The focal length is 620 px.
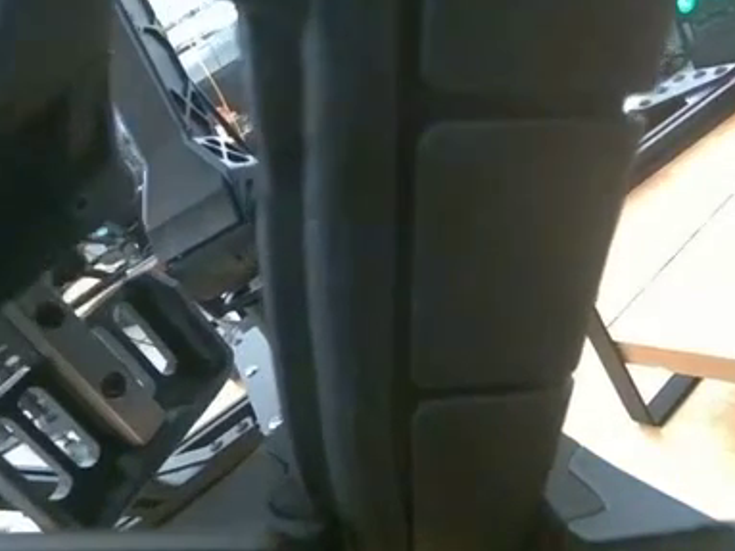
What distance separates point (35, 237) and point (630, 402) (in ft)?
0.730

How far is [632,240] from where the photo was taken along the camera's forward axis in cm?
38.5

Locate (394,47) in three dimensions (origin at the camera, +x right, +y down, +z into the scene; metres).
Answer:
(0.002, -0.017, 0.046)

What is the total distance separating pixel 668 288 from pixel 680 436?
0.186 ft

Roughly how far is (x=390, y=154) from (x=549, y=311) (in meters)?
0.022

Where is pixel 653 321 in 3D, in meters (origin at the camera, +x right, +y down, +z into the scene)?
(0.104, 0.017, 0.230)

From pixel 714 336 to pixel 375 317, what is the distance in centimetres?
18.7

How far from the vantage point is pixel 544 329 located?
0.196 ft

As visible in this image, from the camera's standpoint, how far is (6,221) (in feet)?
0.358

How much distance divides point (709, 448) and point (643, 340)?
48 millimetres

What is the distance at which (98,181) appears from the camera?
0.125 meters

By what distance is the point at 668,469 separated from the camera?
0.229 metres

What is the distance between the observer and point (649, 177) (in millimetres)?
446

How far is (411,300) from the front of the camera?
56 mm

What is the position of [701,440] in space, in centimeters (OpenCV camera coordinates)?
(12.4, 6.1, 23.3)

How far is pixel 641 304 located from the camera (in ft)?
0.799

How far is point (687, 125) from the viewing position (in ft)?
1.478
